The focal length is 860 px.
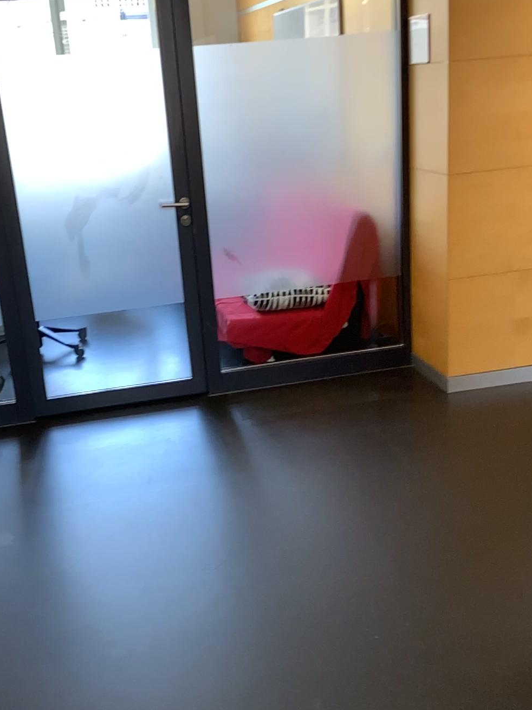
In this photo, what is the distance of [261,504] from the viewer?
3356 millimetres

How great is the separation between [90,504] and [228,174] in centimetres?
179

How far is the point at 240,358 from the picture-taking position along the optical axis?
4641 millimetres

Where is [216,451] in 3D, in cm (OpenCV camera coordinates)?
(-22, 43, 385)

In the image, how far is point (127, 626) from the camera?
2.66 m

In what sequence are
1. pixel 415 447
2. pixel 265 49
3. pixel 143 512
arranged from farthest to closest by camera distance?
pixel 265 49, pixel 415 447, pixel 143 512

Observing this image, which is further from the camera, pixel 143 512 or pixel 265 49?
pixel 265 49

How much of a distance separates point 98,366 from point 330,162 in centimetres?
159

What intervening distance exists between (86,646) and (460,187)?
8.67 feet

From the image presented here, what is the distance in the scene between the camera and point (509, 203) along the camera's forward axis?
4150 mm

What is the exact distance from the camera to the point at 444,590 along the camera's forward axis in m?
2.75

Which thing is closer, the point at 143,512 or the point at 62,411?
the point at 143,512

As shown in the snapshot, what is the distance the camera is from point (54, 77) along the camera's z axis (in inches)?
156

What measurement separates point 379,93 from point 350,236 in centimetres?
73

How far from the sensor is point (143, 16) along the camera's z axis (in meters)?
3.97

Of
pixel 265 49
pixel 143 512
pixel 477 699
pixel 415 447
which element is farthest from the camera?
pixel 265 49

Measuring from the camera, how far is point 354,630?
258 centimetres

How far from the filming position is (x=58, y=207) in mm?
4136

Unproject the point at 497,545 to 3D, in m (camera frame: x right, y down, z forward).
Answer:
(0.79, 0.65, 2.98)

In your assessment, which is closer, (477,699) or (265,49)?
(477,699)

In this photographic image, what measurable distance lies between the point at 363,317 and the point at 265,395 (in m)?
0.73

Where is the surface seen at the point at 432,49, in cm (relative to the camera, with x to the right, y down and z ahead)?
(74, -136, 384)

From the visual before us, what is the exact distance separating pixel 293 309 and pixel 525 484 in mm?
1654
